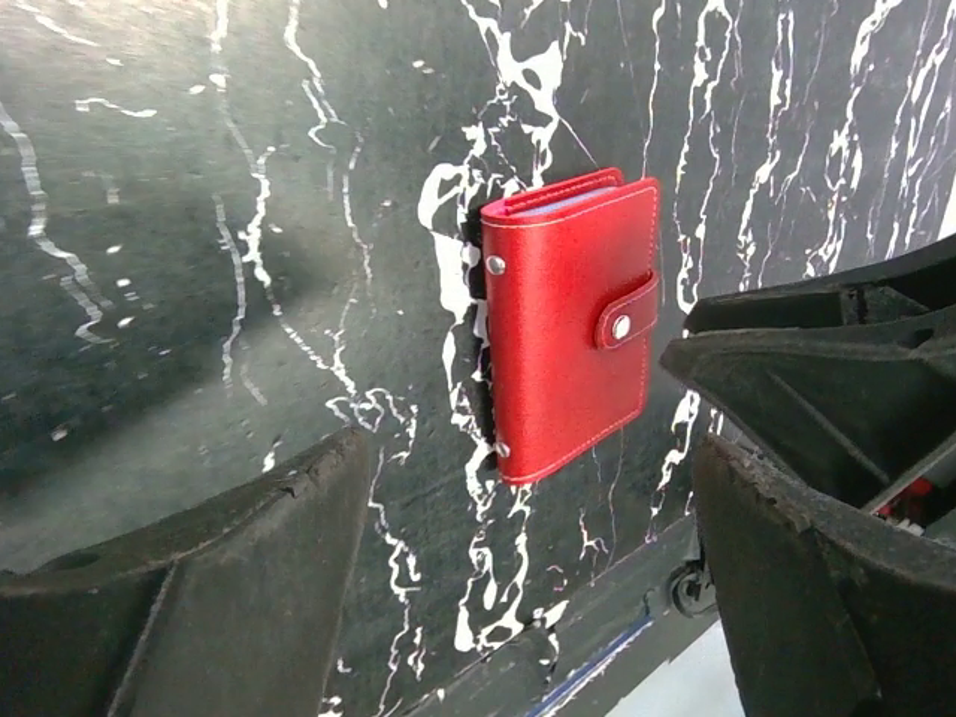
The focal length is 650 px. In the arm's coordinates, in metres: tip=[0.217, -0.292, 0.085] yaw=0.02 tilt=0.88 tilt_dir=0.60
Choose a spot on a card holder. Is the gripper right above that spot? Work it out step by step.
Card holder: at (569, 232)
Going straight down, the gripper lands at: (363, 352)
Offset right in the image ≈ 0.067 m
Offset up in the image ≈ 0.030 m
Image right, in the arm's axes = (cos(yaw), sin(yaw)) = (cos(0.02), sin(0.02)) = (1.000, 0.020)
Image up, in the arm's axes = (-sin(yaw), cos(yaw)) = (-0.020, 1.000)
Move = offset right × image right + offset up × image up = 0.067 × (1.000, 0.020) + 0.030 × (-0.020, 1.000) = (0.066, 0.031) m
New position = tip + move = (0.217, -0.292) + (0.066, 0.031) = (0.283, -0.261) m
Distance to move = √(0.066² + 0.031²) = 0.073 m
Lined up (within 0.02 m)? 0.073 ≥ 0.02, so no
